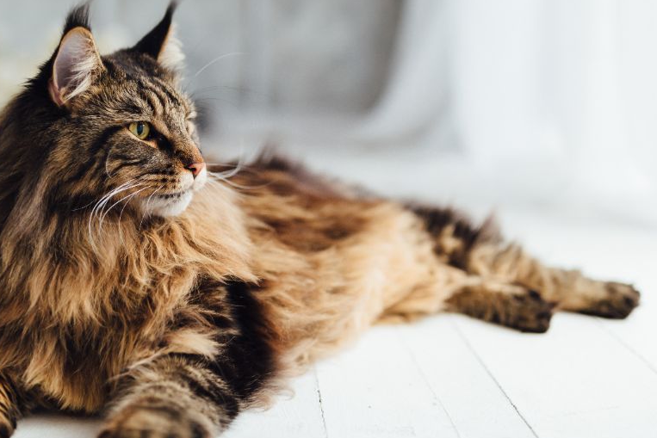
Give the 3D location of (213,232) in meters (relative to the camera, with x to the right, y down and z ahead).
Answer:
(-0.18, 0.02, 1.43)

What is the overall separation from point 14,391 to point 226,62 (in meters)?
3.93

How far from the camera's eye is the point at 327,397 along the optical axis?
1.47 m

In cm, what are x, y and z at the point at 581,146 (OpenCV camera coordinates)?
(81, -23, 308)

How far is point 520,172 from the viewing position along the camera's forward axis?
11.5ft

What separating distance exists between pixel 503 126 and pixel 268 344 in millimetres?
2497

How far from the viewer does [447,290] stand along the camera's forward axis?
6.33 feet

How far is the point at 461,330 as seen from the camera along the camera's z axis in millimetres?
1835

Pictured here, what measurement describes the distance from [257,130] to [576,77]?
80.7 inches

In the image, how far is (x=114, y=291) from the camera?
1341 mm

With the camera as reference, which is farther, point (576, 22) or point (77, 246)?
point (576, 22)

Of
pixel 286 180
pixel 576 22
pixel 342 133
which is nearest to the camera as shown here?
pixel 286 180

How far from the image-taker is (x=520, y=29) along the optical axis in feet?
11.9

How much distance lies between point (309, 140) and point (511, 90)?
3.73 ft

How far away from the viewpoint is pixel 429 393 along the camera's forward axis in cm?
150

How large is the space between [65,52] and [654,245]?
1822mm

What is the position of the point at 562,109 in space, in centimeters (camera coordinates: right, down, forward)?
(78, -37, 322)

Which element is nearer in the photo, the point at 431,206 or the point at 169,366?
the point at 169,366

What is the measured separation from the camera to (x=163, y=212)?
1.35m

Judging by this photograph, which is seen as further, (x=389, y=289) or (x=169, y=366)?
(x=389, y=289)

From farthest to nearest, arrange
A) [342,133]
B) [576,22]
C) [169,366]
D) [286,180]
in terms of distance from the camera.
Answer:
[342,133] > [576,22] > [286,180] > [169,366]

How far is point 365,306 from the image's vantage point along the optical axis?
174 cm

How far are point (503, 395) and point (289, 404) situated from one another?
33 centimetres
